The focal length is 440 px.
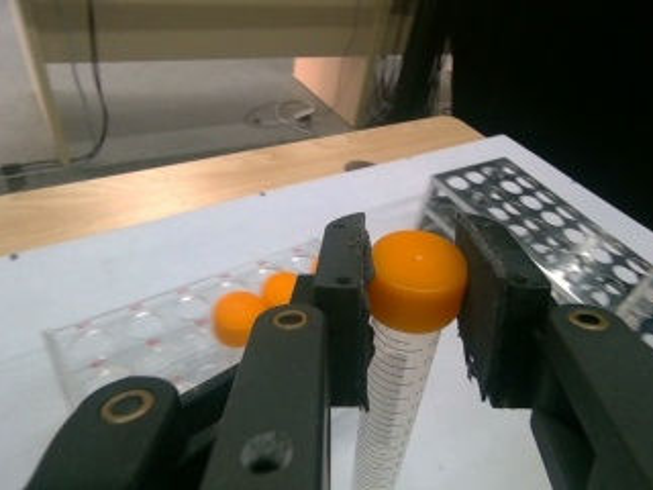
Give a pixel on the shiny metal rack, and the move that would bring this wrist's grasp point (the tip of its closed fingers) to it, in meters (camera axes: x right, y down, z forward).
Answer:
(584,254), offset (0.177, 0.005, 0.211)

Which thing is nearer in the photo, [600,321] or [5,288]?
[600,321]

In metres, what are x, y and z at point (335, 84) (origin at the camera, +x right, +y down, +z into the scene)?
(0.046, -0.716, 1.985)

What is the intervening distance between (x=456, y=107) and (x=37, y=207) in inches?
54.19

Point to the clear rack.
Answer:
(158, 337)

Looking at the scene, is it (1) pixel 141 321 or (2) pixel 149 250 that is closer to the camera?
(1) pixel 141 321

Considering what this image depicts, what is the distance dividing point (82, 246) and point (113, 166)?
1.328 meters

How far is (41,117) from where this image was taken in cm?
171.2

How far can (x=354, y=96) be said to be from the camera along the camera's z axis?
1897mm

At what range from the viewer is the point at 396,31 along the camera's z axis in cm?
173.6

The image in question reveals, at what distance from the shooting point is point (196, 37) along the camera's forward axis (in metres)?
1.436

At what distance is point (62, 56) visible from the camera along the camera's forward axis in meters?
1.300

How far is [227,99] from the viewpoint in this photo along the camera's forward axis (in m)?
2.035

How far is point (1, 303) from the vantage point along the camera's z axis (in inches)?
12.07

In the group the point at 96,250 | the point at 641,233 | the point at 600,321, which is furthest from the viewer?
the point at 641,233

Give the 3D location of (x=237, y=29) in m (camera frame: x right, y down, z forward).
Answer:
(-0.287, -0.705, 1.477)

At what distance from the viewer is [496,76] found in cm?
130.4

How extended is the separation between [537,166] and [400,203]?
0.243m

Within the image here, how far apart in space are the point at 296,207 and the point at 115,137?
1481 mm
